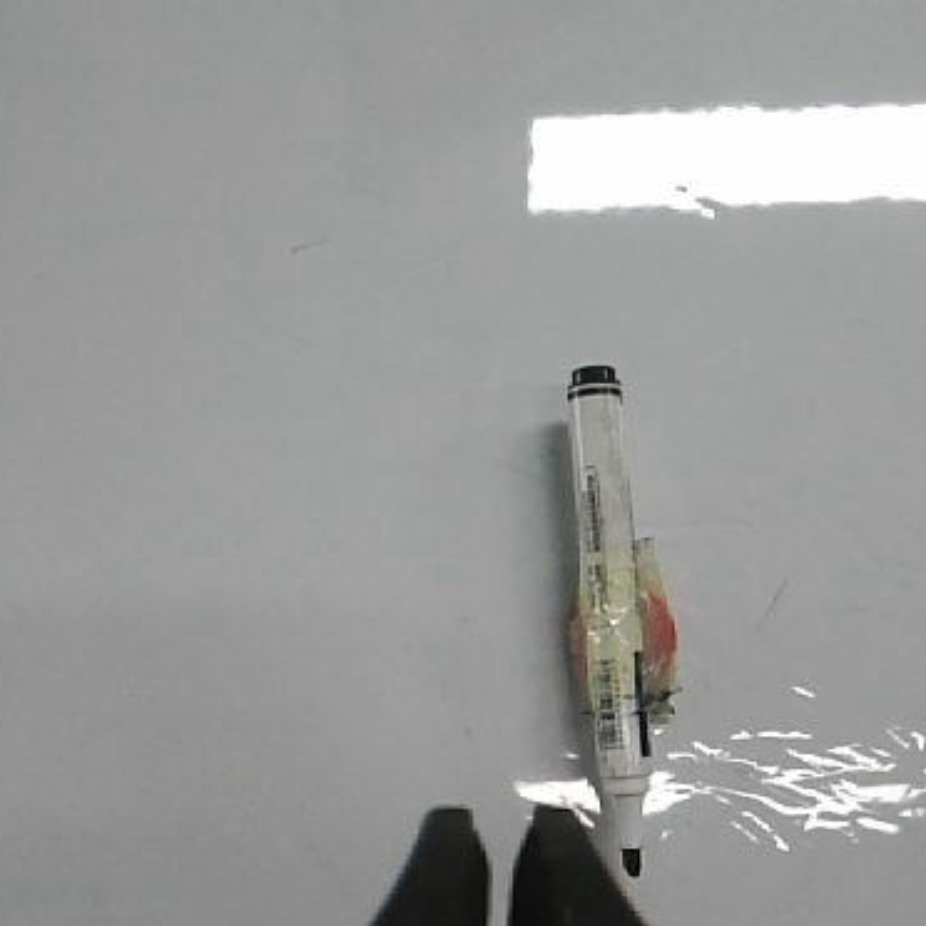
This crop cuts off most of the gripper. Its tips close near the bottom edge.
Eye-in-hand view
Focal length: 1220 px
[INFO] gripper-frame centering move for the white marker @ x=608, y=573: Right 3.2 centimetres, down 5.0 centimetres.
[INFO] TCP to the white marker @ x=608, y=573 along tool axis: 20.7 centimetres.
